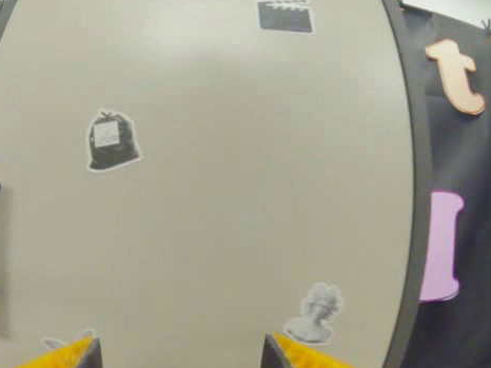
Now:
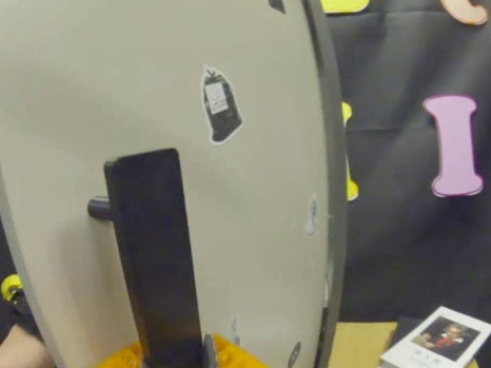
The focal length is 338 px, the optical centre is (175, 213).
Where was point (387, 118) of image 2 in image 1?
hidden
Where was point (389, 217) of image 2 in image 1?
hidden
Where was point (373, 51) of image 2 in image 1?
hidden
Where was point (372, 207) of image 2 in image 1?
hidden
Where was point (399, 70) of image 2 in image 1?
hidden
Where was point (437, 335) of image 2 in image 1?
out of view
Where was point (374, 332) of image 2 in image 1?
out of view
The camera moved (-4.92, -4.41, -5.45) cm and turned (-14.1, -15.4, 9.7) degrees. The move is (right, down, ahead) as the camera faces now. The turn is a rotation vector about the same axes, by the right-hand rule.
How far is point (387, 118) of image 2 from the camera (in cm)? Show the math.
Match in image 1: hidden, so can't triangulate
Estimated depth ≈ 75.9 cm
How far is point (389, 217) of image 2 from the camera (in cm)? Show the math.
Match in image 1: hidden, so can't triangulate
Estimated depth ≈ 79.6 cm
